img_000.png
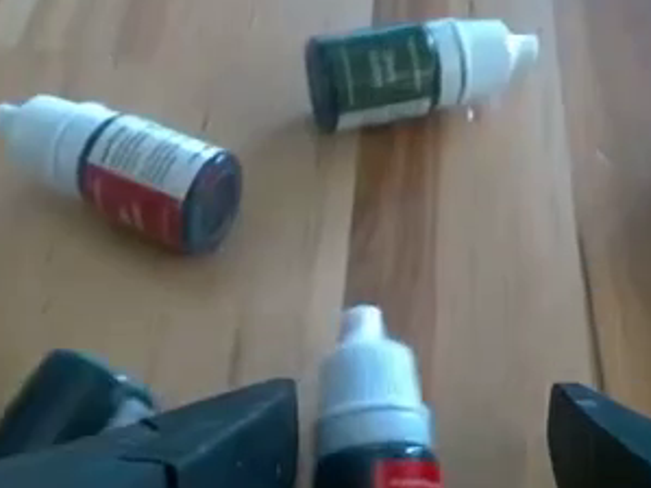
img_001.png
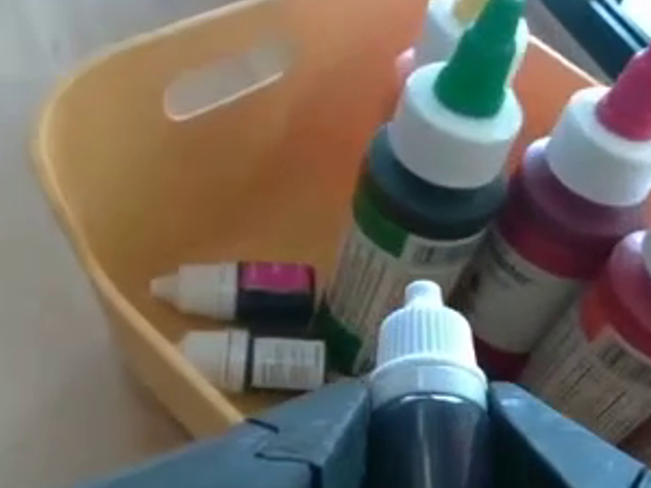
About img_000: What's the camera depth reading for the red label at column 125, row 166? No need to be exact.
Estimated at 124 millimetres.
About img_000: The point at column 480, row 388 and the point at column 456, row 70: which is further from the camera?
The farther one is the point at column 456, row 70.
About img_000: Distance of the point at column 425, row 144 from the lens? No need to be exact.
152 millimetres.
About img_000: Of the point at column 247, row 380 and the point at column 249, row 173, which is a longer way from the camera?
The point at column 249, row 173 is further.
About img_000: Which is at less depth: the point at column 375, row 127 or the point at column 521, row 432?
That would be the point at column 521, row 432.
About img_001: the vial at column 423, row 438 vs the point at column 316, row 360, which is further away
It would be the point at column 316, row 360.
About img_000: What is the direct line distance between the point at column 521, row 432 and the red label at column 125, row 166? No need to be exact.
Somewhere around 81 millimetres.
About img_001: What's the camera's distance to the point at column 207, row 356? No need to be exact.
Close to 196 millimetres.
